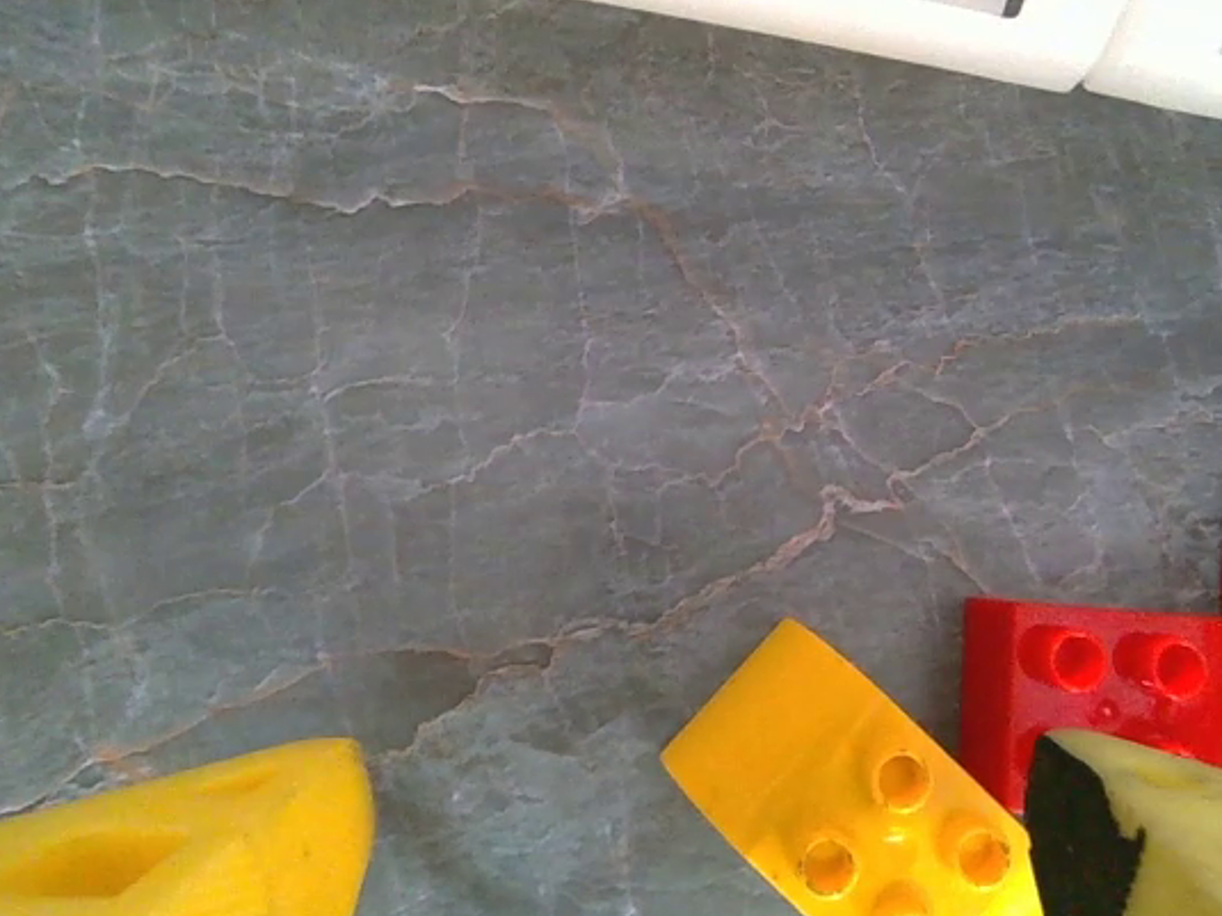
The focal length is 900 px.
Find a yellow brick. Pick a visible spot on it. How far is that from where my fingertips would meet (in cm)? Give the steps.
Where the fingertips would meet: pixel (687, 782), depth ≈ 9.4 cm
Yellow brick: pixel (848, 837), depth ≈ 13.0 cm
Forward = object depth - fingertip depth = 13.0 - 9.4 = 3.6 cm
Right of the fingertips ≈ 2.4 cm
Down from the fingertips ≈ 2.2 cm
Total distance = √(forward² + right² + down²) = √(3.6² + 2.4² + 2.2²) = 4.9 cm
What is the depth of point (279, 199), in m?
0.155
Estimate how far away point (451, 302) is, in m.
0.156
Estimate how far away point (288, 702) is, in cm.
14.5
